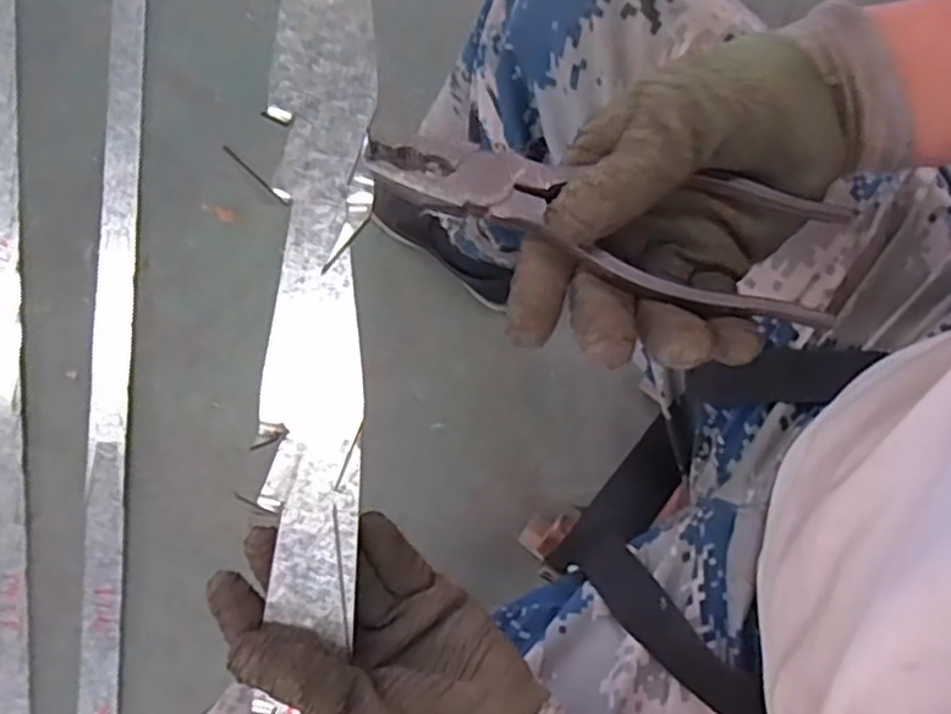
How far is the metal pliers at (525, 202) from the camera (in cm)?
30.2
